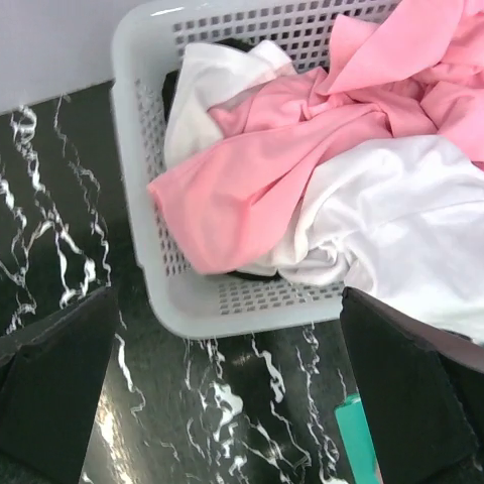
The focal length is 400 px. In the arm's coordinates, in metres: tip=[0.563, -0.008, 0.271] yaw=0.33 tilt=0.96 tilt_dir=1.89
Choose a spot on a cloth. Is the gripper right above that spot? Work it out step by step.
Cloth: pixel (208, 204)
Going straight down, the gripper lands at: (229, 288)
Error right in the image ≈ -0.016 m
Error up in the image ≈ 0.069 m
Image right, in the arm's axes = (cos(yaw), sin(yaw)) = (cos(0.33), sin(0.33)) = (0.946, 0.324)
Image up, in the arm's axes = (-sin(yaw), cos(yaw)) = (-0.324, 0.946)
Move = error right · image right + error up · image up = -0.016 · (0.946, 0.324) + 0.069 · (-0.324, 0.946) = (-0.037, 0.060) m
Goal = tip + move = (0.563, -0.008) + (-0.037, 0.060) = (0.526, 0.052) m
Distance to move = √((-0.037)² + 0.060²) = 0.070 m
Lined up (within 0.02 m)? 0.070 ≥ 0.02, so no
